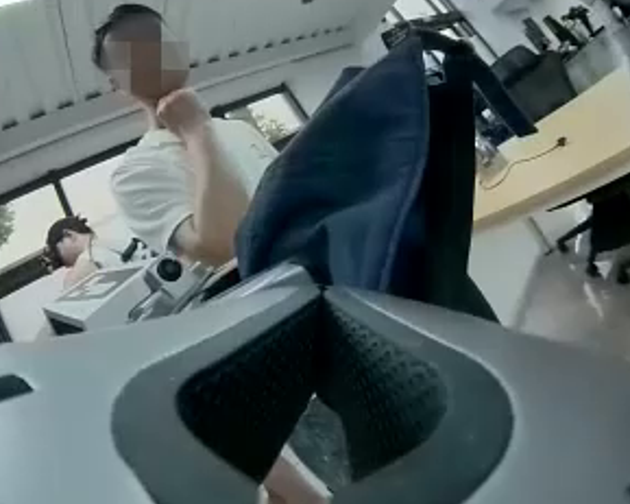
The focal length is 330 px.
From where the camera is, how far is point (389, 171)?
0.150 m

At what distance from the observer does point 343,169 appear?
159mm

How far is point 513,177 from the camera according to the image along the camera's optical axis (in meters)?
1.143

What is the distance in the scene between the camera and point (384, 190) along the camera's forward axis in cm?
14.9

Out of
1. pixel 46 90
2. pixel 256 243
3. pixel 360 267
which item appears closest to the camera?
pixel 360 267

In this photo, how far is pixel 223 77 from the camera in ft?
10.125

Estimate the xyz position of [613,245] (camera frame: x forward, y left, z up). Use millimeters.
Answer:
(932, -1010, -56)

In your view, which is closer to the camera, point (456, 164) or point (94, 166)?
point (456, 164)

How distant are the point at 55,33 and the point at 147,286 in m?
2.505

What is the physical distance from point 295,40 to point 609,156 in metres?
3.819

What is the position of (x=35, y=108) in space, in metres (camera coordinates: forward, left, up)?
(2.092, 2.327, 0.980)

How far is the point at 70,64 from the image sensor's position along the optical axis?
74.67 inches

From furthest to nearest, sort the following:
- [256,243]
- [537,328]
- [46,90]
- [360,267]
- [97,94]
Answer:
[97,94], [46,90], [537,328], [256,243], [360,267]

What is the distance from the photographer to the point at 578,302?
1462mm

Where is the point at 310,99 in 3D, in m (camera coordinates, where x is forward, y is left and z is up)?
(3.730, 0.065, 1.835)

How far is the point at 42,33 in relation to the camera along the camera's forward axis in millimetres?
1482

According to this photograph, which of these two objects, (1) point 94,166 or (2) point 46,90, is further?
(1) point 94,166

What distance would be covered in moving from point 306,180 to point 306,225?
2.3 centimetres

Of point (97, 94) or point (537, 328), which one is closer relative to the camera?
point (537, 328)

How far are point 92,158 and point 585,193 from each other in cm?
355.2

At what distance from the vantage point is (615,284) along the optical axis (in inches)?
51.29

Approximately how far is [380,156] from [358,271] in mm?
55

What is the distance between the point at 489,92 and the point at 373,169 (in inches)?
3.72
